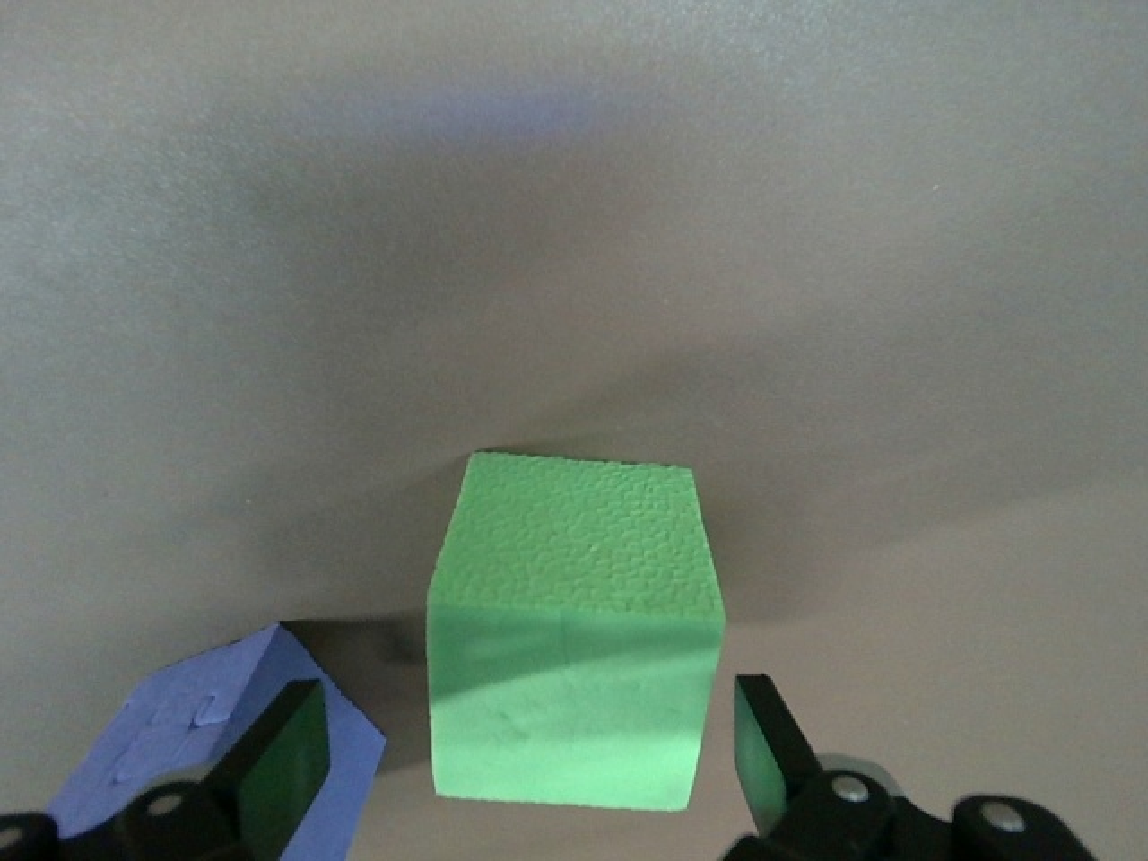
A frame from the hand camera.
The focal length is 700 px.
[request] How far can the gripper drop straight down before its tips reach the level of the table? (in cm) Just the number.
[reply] 4.6
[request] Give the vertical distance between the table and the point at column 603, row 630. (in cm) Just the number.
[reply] 5.9
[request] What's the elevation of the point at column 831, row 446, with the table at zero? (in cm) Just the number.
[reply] 0.0
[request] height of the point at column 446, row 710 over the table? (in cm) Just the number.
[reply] 6.0
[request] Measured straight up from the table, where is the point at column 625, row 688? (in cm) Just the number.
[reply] 6.0
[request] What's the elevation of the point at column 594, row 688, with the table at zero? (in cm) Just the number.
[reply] 6.0
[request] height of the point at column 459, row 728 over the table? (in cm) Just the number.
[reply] 6.0
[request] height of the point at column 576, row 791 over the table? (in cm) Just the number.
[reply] 6.1
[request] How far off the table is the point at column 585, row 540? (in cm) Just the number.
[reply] 3.5
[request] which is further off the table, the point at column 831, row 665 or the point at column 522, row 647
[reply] point at column 522, row 647
